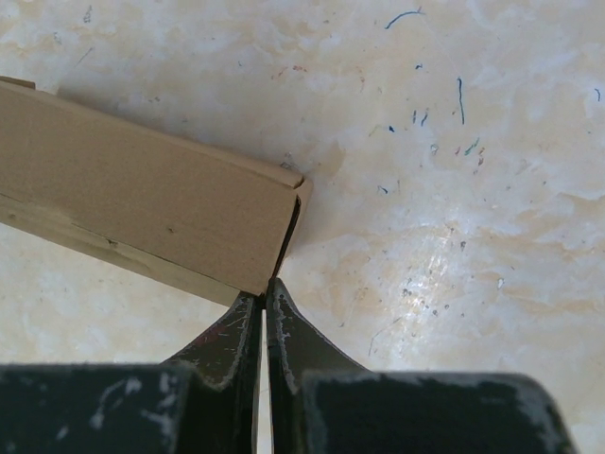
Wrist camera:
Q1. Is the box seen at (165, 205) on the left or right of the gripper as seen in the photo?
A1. Left for the box.

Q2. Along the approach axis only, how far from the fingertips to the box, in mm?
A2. 16mm.

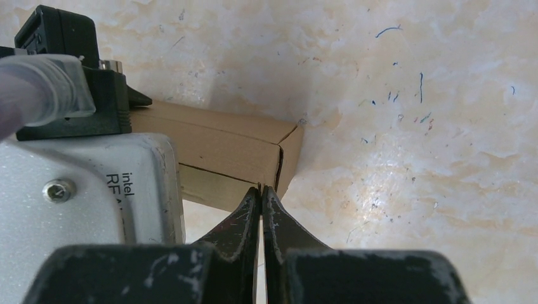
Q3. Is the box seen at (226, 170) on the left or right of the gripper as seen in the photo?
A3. Left for the box.

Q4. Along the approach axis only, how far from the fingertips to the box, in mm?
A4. 16mm.

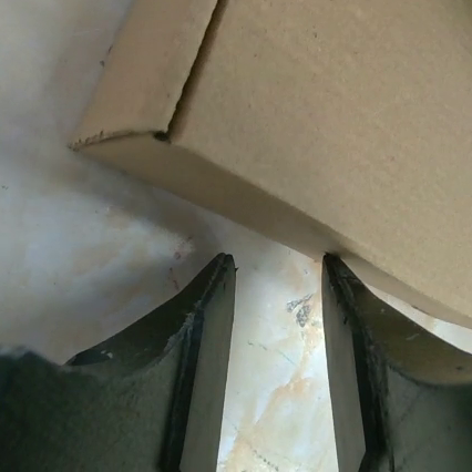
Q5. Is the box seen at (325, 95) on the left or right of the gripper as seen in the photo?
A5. Right for the box.

